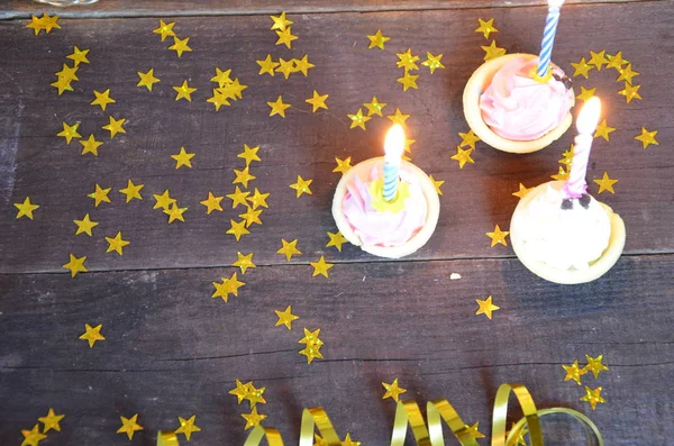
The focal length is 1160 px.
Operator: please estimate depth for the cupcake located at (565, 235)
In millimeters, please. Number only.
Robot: 702
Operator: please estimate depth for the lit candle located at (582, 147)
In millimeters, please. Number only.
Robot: 646
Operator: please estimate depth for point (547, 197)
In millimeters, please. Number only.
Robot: 709
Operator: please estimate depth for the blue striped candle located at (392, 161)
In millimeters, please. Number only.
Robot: 658
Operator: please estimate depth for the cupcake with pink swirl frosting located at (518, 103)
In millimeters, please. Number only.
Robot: 730
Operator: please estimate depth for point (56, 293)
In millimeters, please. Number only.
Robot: 742
